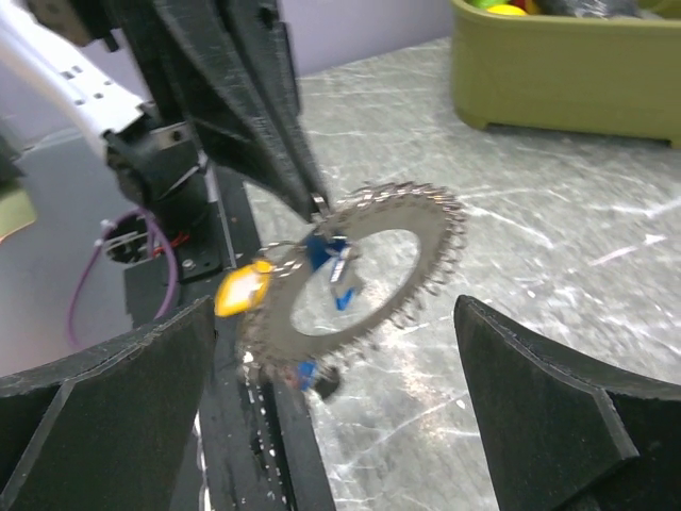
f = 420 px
### need distance the surface at (463, 348) to the surface at (43, 310)
No need to be exact.
52 cm

### depth of the surface at (377, 66)
No need to be exact.
72 cm

### Which is farther away in this picture, the surface at (43, 310) or the surface at (280, 168)?
the surface at (43, 310)

### Estimate the distance that separates the surface at (559, 423) and the surface at (377, 66). No need to be exact.
73 cm

### Who's closer to the camera, the surface at (508, 433) or the surface at (559, 423)?
the surface at (559, 423)

